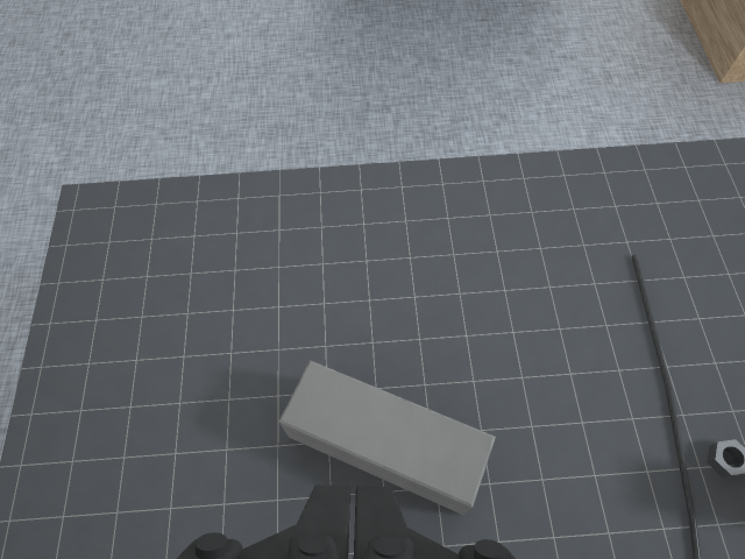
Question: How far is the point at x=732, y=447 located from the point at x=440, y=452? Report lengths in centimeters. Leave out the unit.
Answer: 15.1

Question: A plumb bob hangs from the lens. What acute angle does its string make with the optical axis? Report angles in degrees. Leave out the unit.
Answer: 28

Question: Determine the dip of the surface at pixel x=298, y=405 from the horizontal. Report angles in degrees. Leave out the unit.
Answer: 0

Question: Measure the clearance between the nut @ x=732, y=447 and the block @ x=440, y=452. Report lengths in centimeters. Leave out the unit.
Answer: 11.1

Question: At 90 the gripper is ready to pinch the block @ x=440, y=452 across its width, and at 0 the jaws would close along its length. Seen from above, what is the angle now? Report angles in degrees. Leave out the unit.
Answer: 22

